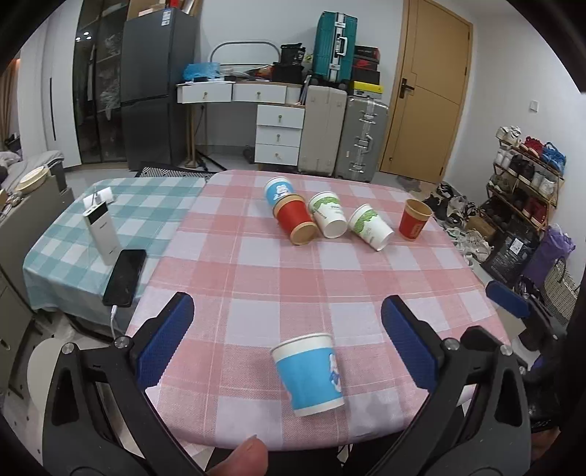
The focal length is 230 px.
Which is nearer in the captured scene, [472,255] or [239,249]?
[239,249]

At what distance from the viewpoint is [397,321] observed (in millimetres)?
95

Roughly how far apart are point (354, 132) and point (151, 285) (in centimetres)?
169.9

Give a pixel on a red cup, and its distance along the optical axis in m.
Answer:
(296, 219), 0.425 m

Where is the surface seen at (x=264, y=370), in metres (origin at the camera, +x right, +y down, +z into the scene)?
(-0.028, 0.175, 0.241)

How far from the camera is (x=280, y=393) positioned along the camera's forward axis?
218mm

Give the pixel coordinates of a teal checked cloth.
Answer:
(73, 234)

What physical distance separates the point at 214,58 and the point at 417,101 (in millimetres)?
2091

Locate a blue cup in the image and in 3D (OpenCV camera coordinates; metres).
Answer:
[277, 189], at (-0.022, -0.093, 0.502)

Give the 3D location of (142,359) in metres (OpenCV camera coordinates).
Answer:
(-0.054, 0.048, 0.061)

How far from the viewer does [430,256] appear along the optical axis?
0.460 meters

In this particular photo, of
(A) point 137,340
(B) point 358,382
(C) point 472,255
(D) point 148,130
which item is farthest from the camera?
(D) point 148,130

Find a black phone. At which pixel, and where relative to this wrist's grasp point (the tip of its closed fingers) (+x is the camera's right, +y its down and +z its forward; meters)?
[125, 271], offset (-0.372, 0.060, 0.285)

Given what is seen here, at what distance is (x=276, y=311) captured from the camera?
1.038 feet

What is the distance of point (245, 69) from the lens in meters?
1.638

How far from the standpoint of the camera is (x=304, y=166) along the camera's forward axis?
5.895ft

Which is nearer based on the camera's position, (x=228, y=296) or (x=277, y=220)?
(x=228, y=296)

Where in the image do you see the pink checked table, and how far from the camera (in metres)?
(256, 264), 0.391 metres

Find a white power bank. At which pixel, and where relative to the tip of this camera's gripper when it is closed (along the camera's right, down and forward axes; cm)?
[101, 233], offset (-43.4, -2.8, 26.2)

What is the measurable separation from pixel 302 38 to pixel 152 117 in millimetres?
1475

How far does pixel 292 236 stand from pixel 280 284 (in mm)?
101

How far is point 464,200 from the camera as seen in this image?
1.741 metres

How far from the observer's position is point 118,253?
1.505 ft
